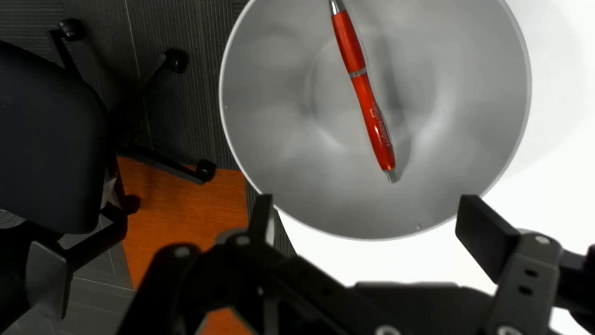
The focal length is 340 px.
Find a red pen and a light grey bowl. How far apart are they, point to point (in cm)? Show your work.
Red pen: pixel (376, 122), depth ≈ 24.2 cm
Light grey bowl: pixel (274, 125), depth ≈ 25.1 cm
Offset across the image ≈ 7.3 cm
Depth offset = 25.1 - 24.2 = 0.9 cm
Straight-line distance = sqrt(offset across the image^2 + depth offset^2) = sqrt(7.3^2 + 0.9^2) = 7.4 cm
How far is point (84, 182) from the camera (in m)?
0.743
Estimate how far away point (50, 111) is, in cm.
68.0
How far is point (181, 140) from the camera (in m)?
1.150
